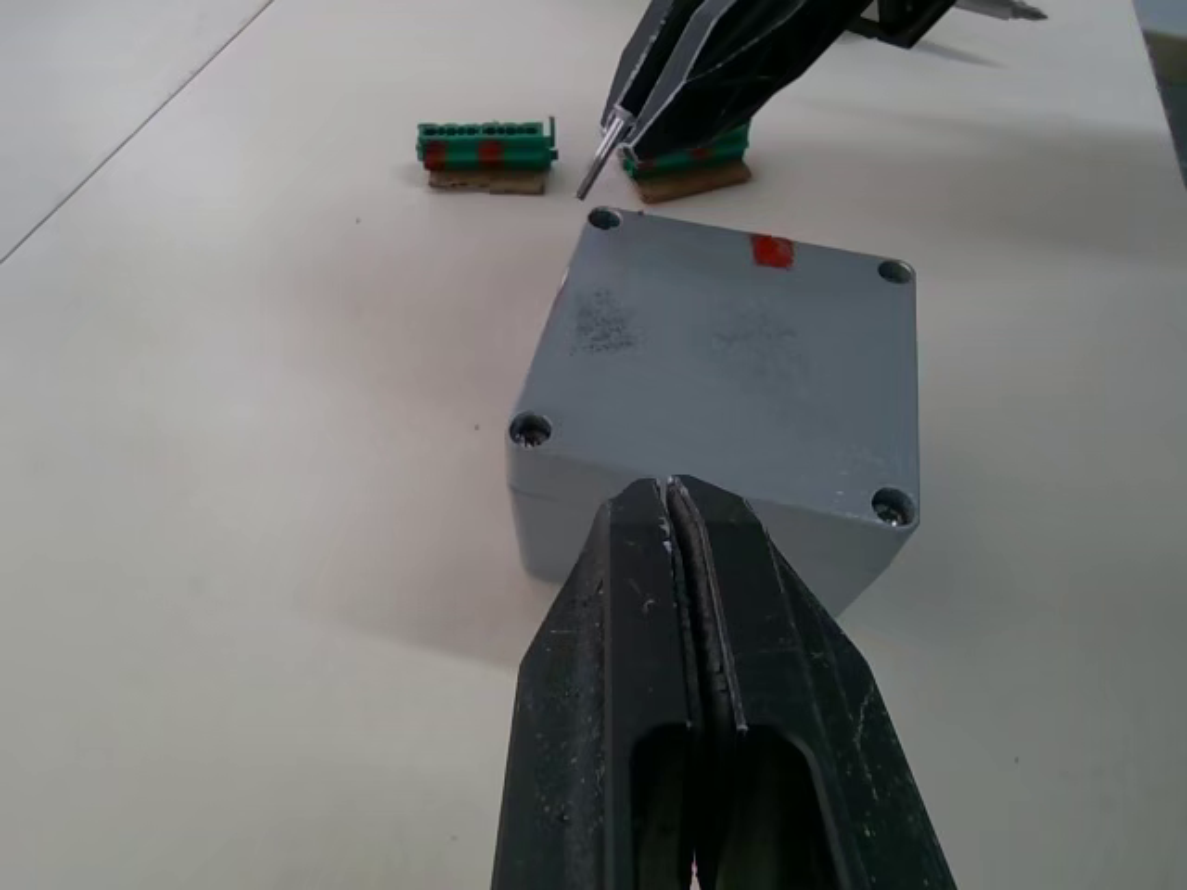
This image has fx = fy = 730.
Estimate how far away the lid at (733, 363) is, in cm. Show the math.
True size ≈ 7.1 cm
Edges: (538, 350), (916, 376)
Size in the image = √((916 − 538)² + (376 − 350)²) = 379 px
Distance from the camera = focal length × true size / size in the image = 730 × 7.1 / 379 = 13.7 cm
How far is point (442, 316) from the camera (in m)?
0.210
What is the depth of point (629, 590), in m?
0.067
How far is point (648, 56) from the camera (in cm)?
15.7
